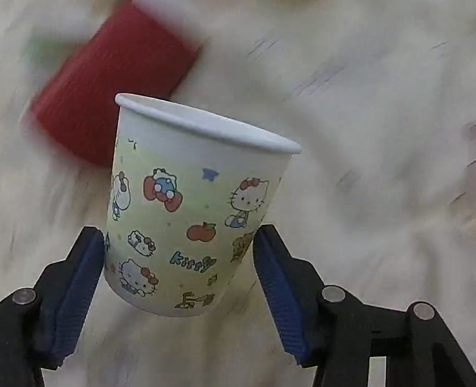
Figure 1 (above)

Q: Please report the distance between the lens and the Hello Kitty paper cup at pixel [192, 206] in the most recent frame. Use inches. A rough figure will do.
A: 3 in.
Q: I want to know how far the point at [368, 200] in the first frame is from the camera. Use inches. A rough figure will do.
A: 7 in.
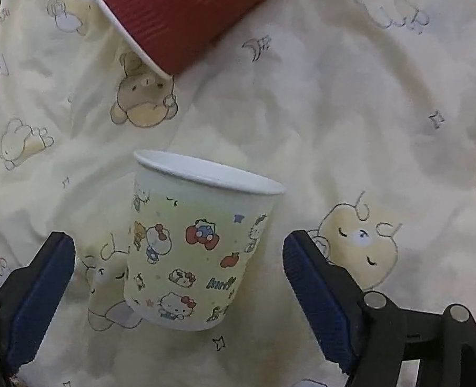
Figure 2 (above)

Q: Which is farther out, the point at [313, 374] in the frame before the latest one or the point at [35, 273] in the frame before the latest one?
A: The point at [35, 273] in the frame before the latest one.
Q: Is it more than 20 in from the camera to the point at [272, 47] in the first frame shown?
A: Nope.
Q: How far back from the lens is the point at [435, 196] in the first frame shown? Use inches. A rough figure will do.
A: 6 in.
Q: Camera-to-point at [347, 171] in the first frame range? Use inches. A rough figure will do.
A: 7 in.
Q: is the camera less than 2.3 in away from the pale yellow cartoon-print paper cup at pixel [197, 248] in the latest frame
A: Nope.
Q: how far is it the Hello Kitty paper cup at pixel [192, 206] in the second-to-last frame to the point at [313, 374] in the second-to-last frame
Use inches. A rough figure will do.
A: 6 in.
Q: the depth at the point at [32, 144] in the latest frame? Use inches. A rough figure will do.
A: 9 in.
